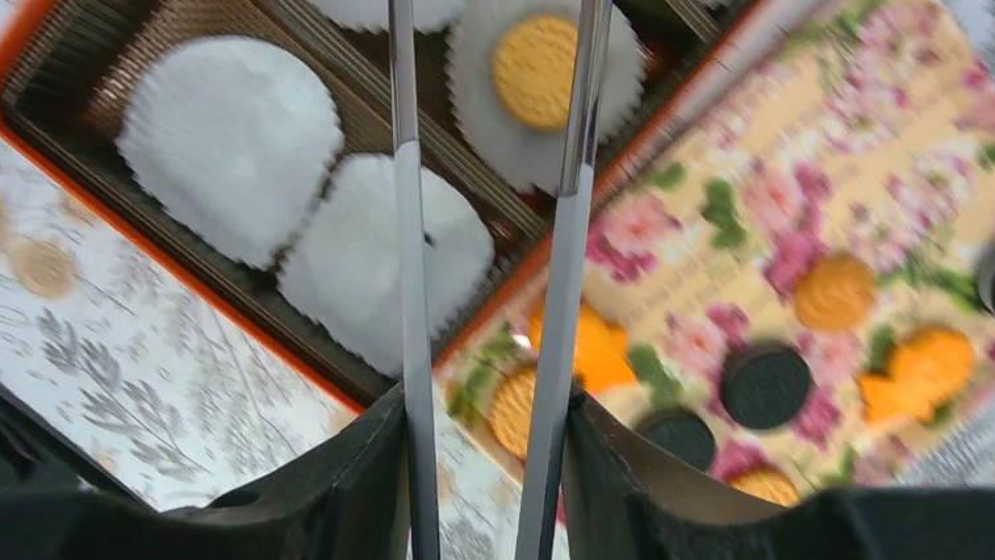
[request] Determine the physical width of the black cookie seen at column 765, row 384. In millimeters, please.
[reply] 45 mm
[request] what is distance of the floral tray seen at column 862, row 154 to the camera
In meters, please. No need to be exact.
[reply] 0.28 m
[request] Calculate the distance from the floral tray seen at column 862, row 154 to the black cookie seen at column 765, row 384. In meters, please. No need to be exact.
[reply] 0.12 m
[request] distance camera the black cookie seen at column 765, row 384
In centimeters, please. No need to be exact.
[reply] 29 cm
